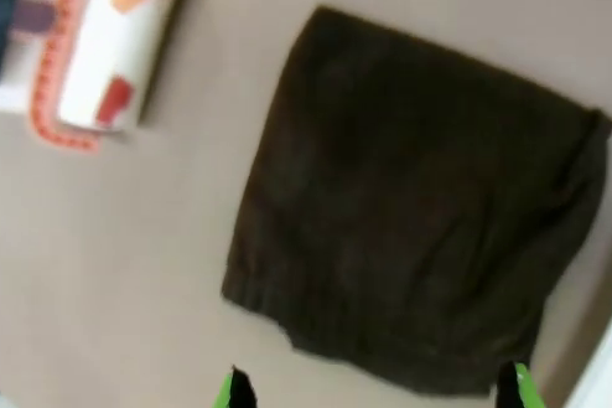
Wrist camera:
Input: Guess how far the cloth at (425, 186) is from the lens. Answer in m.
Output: 0.205
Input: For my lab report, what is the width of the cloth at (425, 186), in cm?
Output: 16.2
